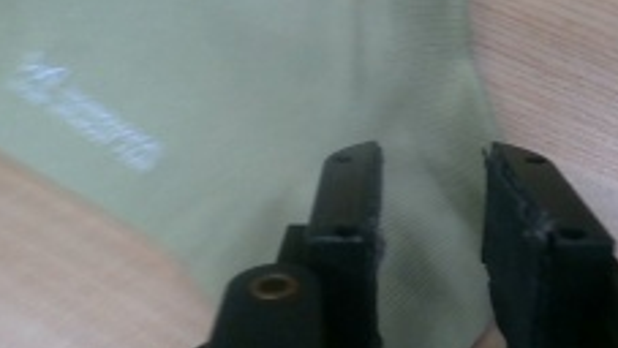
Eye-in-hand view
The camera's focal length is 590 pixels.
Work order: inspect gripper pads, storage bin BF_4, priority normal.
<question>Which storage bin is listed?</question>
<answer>The storage bin listed is BF_4.</answer>
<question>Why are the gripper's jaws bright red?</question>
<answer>They aren't red; they're black.</answer>
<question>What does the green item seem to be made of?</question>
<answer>It seems to be made of woven or knitted fabric.</answer>
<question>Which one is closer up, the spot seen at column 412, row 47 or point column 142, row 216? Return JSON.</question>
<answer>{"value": "spot seen at column 412, row 47"}</answer>
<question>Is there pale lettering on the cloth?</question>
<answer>Yes, near the left side.</answer>
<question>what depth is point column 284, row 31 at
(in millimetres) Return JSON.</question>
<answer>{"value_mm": 141}</answer>
